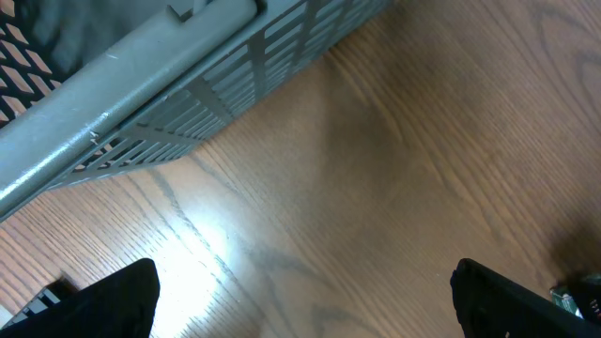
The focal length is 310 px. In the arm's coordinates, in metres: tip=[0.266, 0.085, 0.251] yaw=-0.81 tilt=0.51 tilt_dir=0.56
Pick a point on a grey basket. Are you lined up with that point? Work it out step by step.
Grey basket: pixel (71, 141)
Where the gripper would land: (275, 207)
Offset right in the picture ≈ -0.079 m
Offset up in the picture ≈ 0.043 m
Picture right, in the arm's axes = (cos(yaw), sin(yaw)) = (cos(-0.81), sin(-0.81)) = (0.689, -0.724)
Picture up, in the arm's axes = (-sin(yaw), cos(yaw)) = (0.724, 0.689)
Move = offset right · picture right + offset up · picture up = -0.079 · (0.689, -0.724) + 0.043 · (0.724, 0.689) = (-0.023, 0.087) m
Target = tip + move = (0.266, 0.085) + (-0.023, 0.087) = (0.243, 0.172) m
Length of the move = √((-0.023)² + 0.087²) = 0.090 m
Lined up (within 0.02 m)? 0.090 ≥ 0.02, so no
